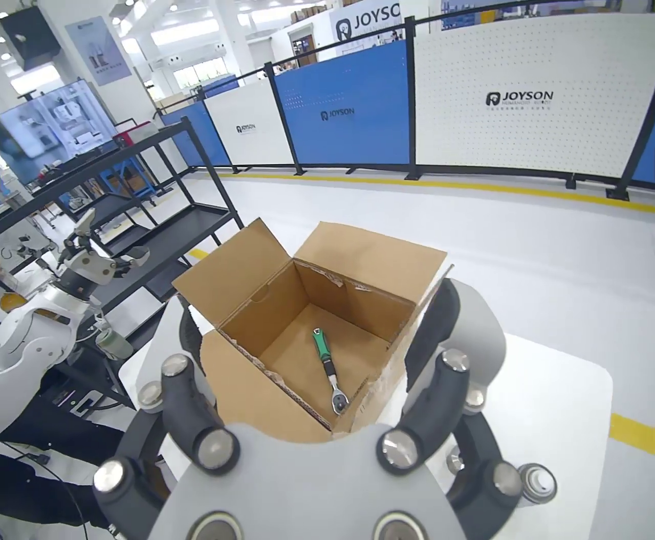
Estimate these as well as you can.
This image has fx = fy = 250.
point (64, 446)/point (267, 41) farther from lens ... point (267, 41)
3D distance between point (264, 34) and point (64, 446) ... 4.93 m
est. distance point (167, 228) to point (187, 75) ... 4.40 m
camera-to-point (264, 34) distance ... 3.39 m
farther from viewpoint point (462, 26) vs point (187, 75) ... point (187, 75)
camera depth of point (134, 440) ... 0.08 m
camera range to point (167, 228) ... 1.08 m
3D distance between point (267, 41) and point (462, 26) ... 3.09 m
